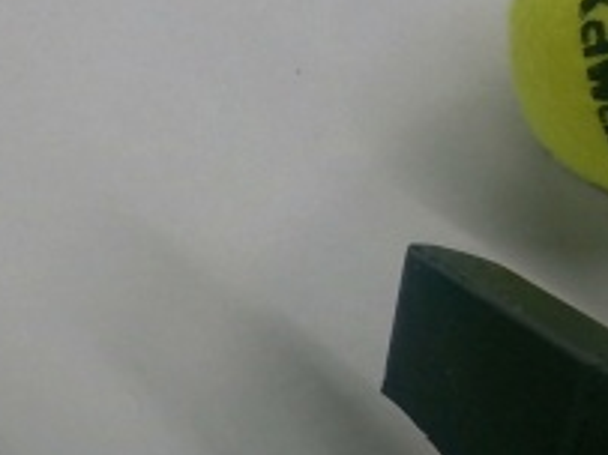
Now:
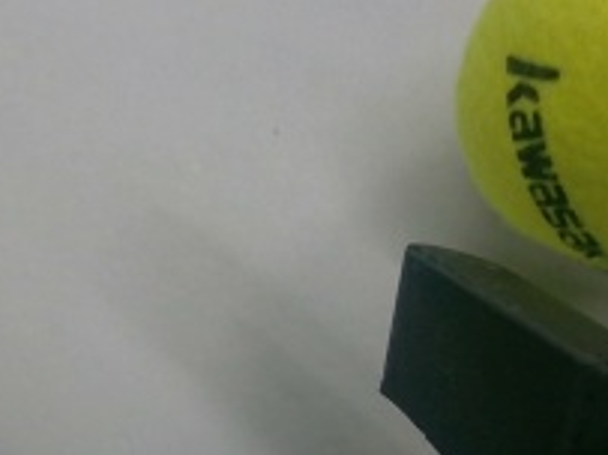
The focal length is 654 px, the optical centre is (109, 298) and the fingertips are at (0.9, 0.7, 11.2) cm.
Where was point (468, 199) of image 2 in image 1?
[512, 140]
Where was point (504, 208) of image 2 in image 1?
[560, 141]
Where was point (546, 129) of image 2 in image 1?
out of view
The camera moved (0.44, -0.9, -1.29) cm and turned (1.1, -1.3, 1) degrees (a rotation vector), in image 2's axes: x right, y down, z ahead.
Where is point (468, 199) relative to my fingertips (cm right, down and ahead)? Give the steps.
In image 1: (512, 140)
Lens distortion: small
Corrected for the turn = (512, 140) rotated by (-1.1, 1.3, -1) degrees = (528, 144)
Disparity in x = 528 - 468 = 60 px
Pixels from centre = 528 - 109 = 419 px
Depth = (focal length * move right - pixels from centre * move ahead) / disparity = (654 * 0.44 - 419 * (-1.29)) / 60 = (287.76 - (-540.51)) / 60 = 828.27 / 60 = 13.8 cm
Right of the camera = (x - centre x) * depth / focal length = (468 - 109) * 13.8 / 654 = 7.6 cm
Down from the camera = (y - centre y) * depth / focal length = (199 - 298) * 13.8 / 654 = -2.1 cm
Offset = (right, down, depth) - fingertips = (7.6, -2.1, 13.8) - (0.9, 0.7, 11.2) = (6.7, -2.8, 2.6) cm
Would closing now pinch that exact spot? no
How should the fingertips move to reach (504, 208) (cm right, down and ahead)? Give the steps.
In image 1: (560, 141)
Lens distortion: small
Corrected for the turn = (560, 141) rotated by (-1.1, 1.3, -1) degrees = (577, 144)
Disparity in x = 577 - 504 = 73 px
Pixels from centre = 577 - 109 = 468 px
Depth = (focal length * move right - pixels from centre * move ahead) / disparity = (654 * 0.44 - 468 * (-1.29)) / 73 = (287.76 - (-603.72)) / 73 = 891.48 / 73 = 12.2 cm
Right of the camera = (x - centre x) * depth / focal length = (504 - 109) * 12.2 / 654 = 7.4 cm
Down from the camera = (y - centre y) * depth / focal length = (208 - 298) * 12.2 / 654 = -1.7 cm
Offset = (right, down, depth) - fingertips = (7.4, -1.7, 12.2) - (0.9, 0.7, 11.2) = (6.5, -2.4, 1.0) cm
Would closing now pinch that exact spot? no
